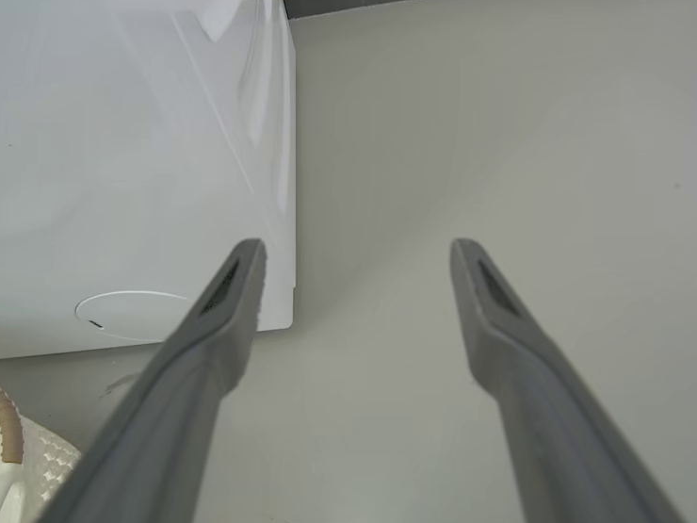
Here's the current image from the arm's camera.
Seen from the camera, of the spot at column 432, row 502 and the spot at column 487, row 217 the further one is the spot at column 487, row 217.
In this photo, of the spot at column 665, row 160 and the spot at column 371, row 470, the one closer to the camera is the spot at column 371, row 470.
Looking at the spot at column 60, row 416 and the spot at column 630, row 92, what sits nearer the lens is the spot at column 60, row 416.
The spot at column 240, row 59 appears at a camera distance of 38.8 cm.
The real-world distance between the spot at column 371, row 470 and the spot at column 240, row 59 is approximately 37.5 cm.
